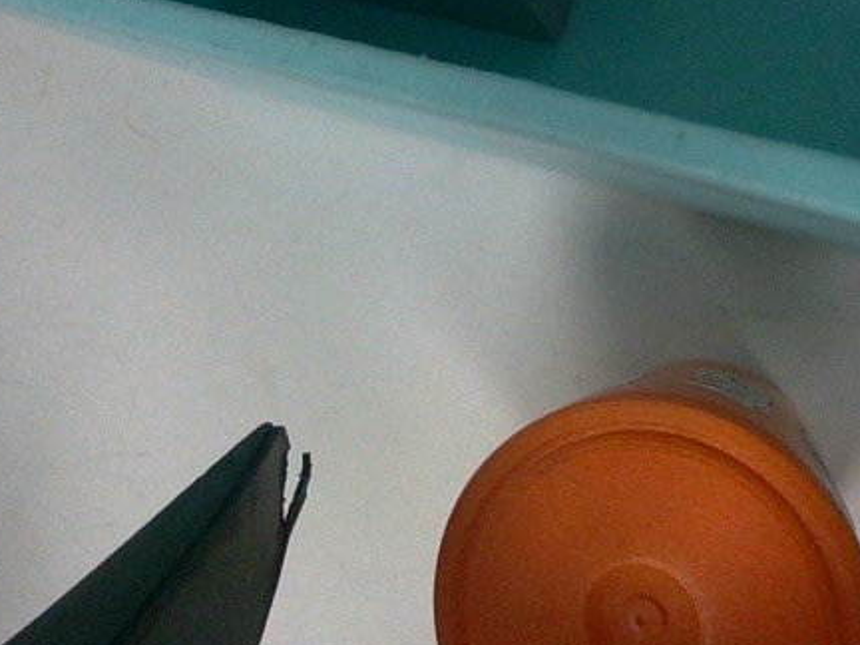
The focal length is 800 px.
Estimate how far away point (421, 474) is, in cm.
17.3
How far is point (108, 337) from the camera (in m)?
0.200
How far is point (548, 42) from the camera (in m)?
0.171
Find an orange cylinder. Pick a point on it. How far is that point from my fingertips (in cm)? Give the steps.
Where the fingertips would meet: pixel (575, 430), depth ≈ 10.0 cm
Orange cylinder: pixel (651, 556), depth ≈ 8.1 cm
Ahead = object depth - fingertip depth = 8.1 - 10.0 = -1.9 cm
Right of the fingertips ≈ 0.6 cm
Down from the fingertips ≈ 0.9 cm
Distance = √(ahead² + right² + down²) = √((-1.9)² + 0.6² + 0.9²) = 2.2 cm
